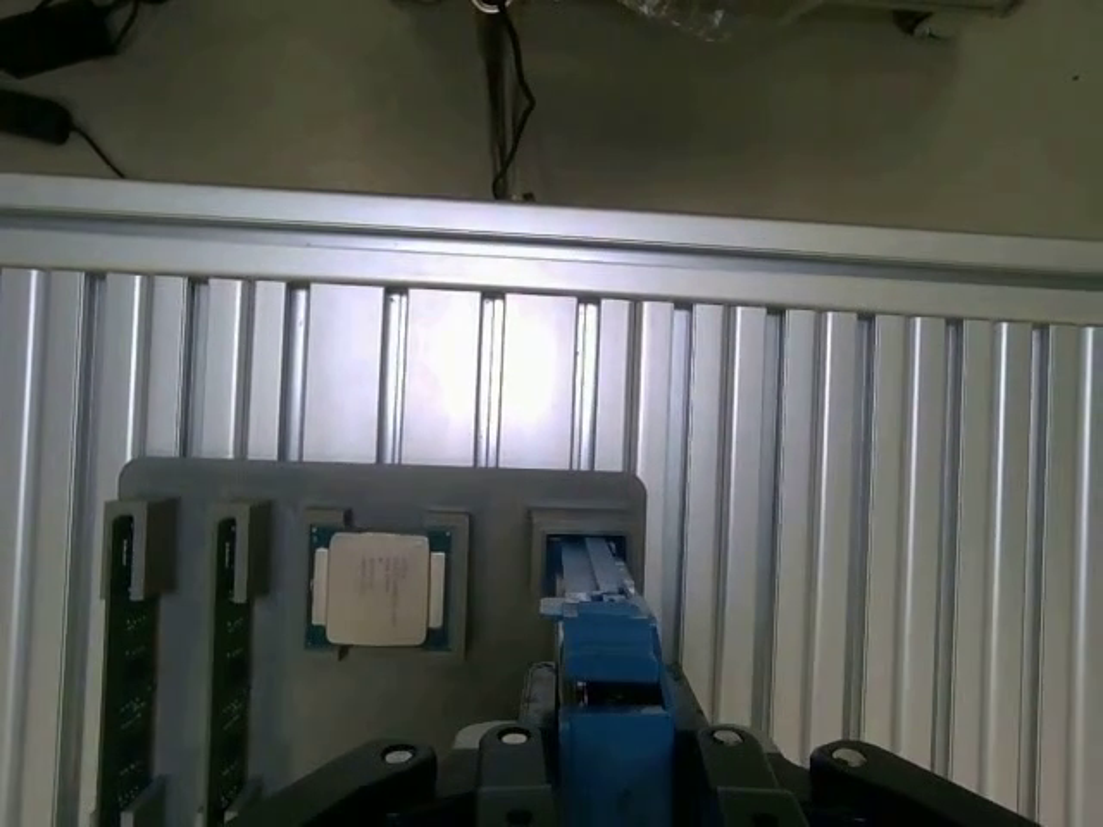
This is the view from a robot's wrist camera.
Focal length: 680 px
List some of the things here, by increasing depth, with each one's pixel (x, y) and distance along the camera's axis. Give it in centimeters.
- green RAM module: [240, 529], 23.9 cm
- green RAM module: [130, 669], 24.2 cm
- gray plastic tray: [307, 708], 26.1 cm

